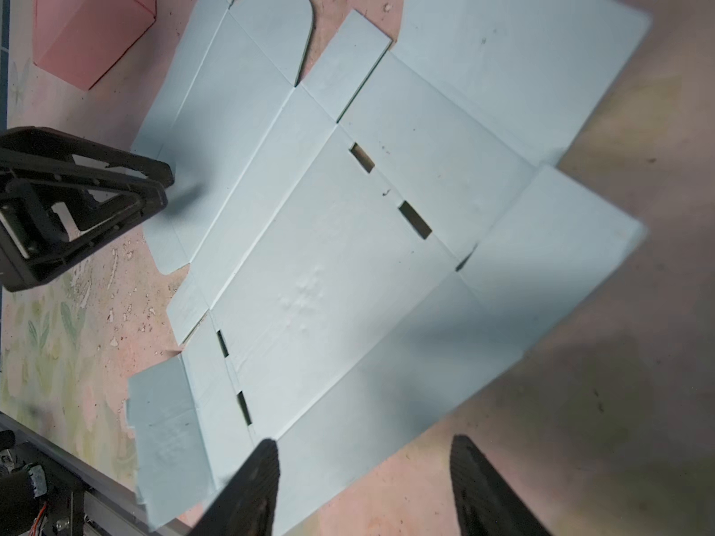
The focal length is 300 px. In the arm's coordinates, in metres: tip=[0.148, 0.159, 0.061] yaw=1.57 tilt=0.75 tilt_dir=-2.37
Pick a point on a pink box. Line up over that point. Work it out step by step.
Pink box: at (83, 34)
Spot straight below the gripper: (416, 404)
Error right in the picture ≈ -0.306 m
Error up in the picture ≈ 0.269 m
Picture right, in the arm's axes = (cos(yaw), sin(yaw)) = (cos(1.57), sin(1.57)) = (0.001, 1.000)
Picture up, in the arm's axes = (-sin(yaw), cos(yaw)) = (-1.000, 0.001)
Move = error right · picture right + error up · picture up = -0.306 · (0.001, 1.000) + 0.269 · (-1.000, 0.001) = (-0.269, -0.306) m
Target = tip + move = (0.148, 0.159) + (-0.269, -0.306) = (-0.121, -0.147) m
Distance to move = √((-0.269)² + (-0.306)²) = 0.407 m
Lined up before moving (within 0.02 m)? 0.407 ≥ 0.02, so no
